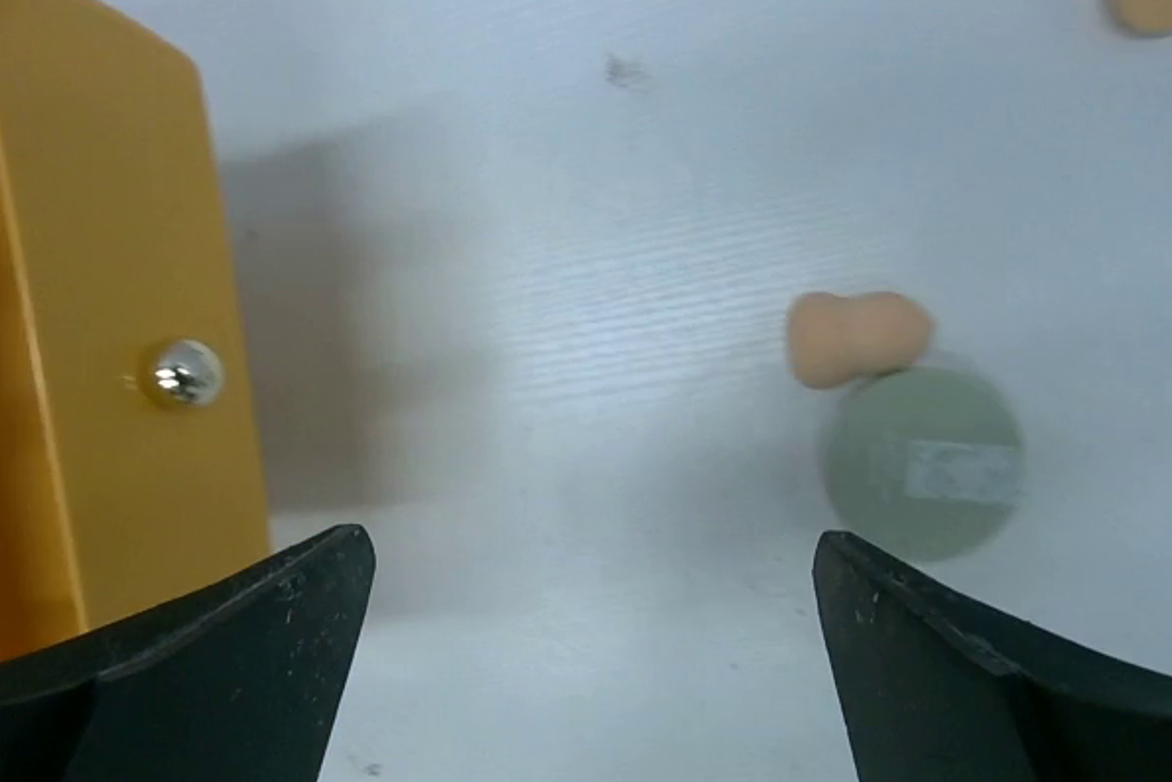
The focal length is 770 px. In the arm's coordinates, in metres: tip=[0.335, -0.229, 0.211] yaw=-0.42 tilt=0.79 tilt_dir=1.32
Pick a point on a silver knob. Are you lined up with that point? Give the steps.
Silver knob: at (188, 375)
Where the gripper would land if lowered vertically: (681, 449)
Gap right in the image ≈ -0.145 m
Gap up in the image ≈ 0.031 m
Image right, in the arm's axes = (cos(yaw), sin(yaw)) = (cos(-0.42), sin(-0.42)) = (0.913, -0.408)
Image up, in the arm's axes = (-sin(yaw), cos(yaw)) = (0.408, 0.913)
Move = gap right × image right + gap up × image up = -0.145 × (0.913, -0.408) + 0.031 × (0.408, 0.913) = (-0.120, 0.087) m
Goal = tip + move = (0.335, -0.229) + (-0.120, 0.087) = (0.215, -0.142) m
Distance to move = √((-0.120)² + 0.087²) = 0.148 m
Lined up (within 0.02 m)? 0.148 ≥ 0.02, so no
